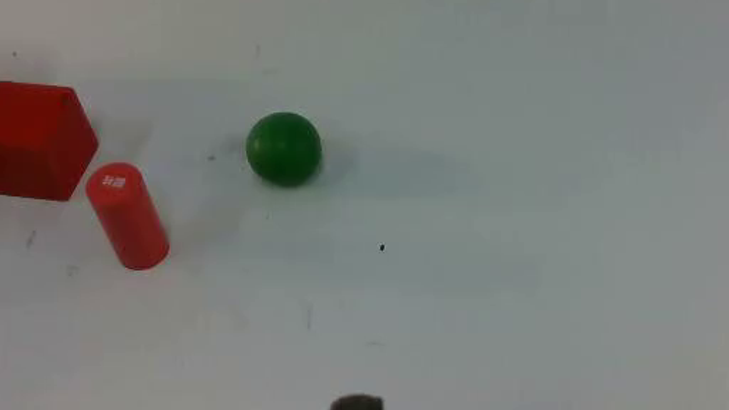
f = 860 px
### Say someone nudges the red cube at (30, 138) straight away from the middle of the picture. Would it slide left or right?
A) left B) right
A)

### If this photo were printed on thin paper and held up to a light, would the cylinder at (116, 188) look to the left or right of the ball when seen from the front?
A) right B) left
B)

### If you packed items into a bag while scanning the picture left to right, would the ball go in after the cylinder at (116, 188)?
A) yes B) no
A)

